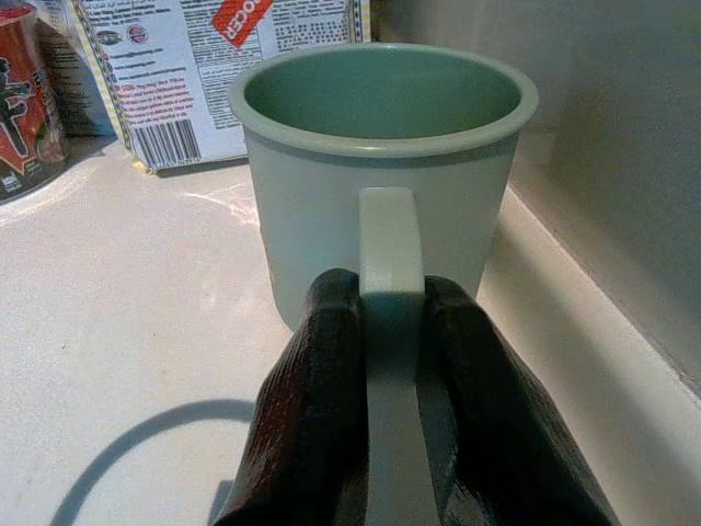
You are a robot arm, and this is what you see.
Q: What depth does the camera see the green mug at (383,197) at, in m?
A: In camera coordinates, the green mug at (383,197) has a depth of 0.101 meters.
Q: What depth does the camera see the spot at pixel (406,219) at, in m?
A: In camera coordinates, the spot at pixel (406,219) has a depth of 0.094 meters.
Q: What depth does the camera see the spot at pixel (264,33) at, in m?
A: In camera coordinates, the spot at pixel (264,33) has a depth of 0.221 meters.
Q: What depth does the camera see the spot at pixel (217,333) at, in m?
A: In camera coordinates, the spot at pixel (217,333) has a depth of 0.162 meters.
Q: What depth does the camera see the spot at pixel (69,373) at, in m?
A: In camera coordinates, the spot at pixel (69,373) has a depth of 0.152 meters.
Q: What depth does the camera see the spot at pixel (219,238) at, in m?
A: In camera coordinates, the spot at pixel (219,238) has a depth of 0.209 meters.
